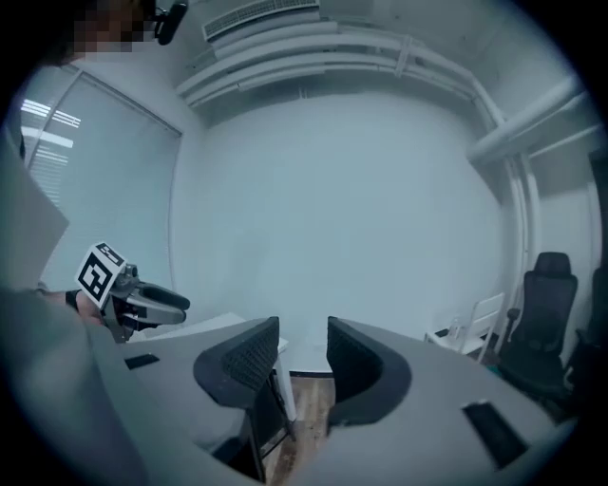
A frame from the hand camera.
Point (427,328) and point (237,146) differ in depth, and the closer of them is point (427,328).
The z-distance from the camera to point (303,275) is 106 centimetres.
The real-world distance between point (237,146) and point (303,275) is approximately 132 centimetres.
